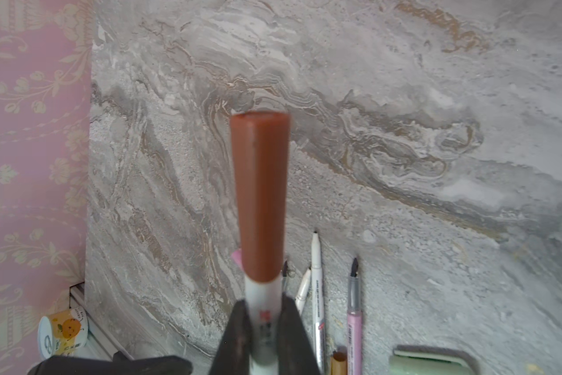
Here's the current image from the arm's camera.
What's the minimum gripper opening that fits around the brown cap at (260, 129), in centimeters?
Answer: 1.1 cm
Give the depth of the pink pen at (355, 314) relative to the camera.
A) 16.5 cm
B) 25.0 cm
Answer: B) 25.0 cm
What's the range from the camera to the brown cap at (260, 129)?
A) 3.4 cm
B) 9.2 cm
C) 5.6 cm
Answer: C) 5.6 cm
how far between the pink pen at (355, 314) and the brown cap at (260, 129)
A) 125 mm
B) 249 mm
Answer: B) 249 mm
